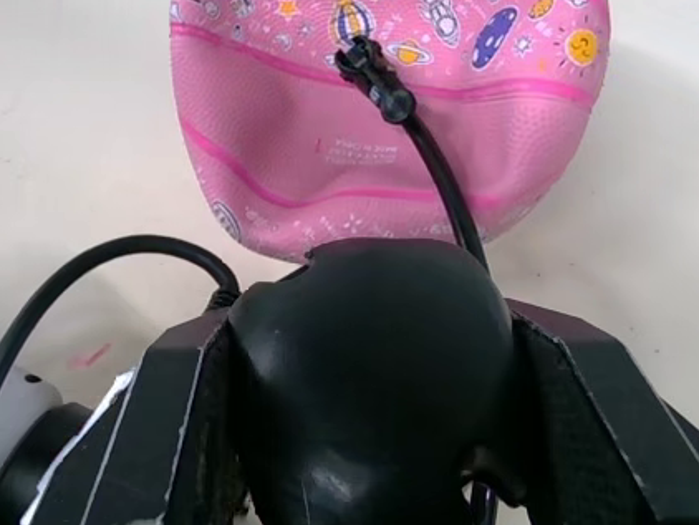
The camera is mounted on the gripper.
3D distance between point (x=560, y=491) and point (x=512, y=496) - 0.4 in
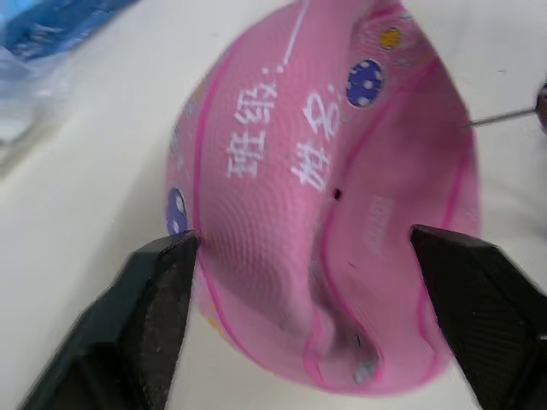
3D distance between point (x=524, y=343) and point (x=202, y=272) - 3.2 in
